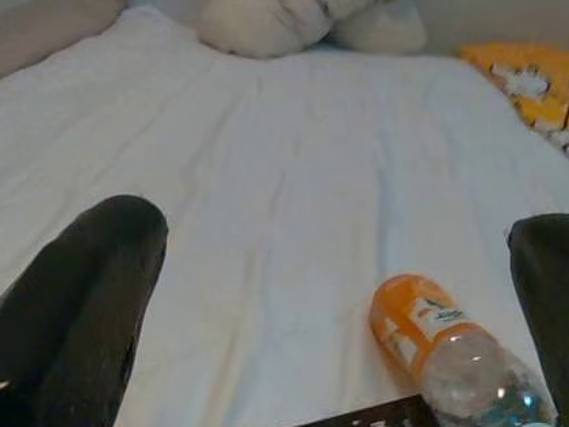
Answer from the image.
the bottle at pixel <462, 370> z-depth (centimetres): 31.3
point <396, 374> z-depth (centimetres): 35.8
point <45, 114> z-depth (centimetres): 66.9
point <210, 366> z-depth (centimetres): 34.9
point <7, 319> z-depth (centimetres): 6.4
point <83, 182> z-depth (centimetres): 53.4
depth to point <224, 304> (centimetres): 40.0
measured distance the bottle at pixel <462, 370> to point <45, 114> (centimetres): 57.4
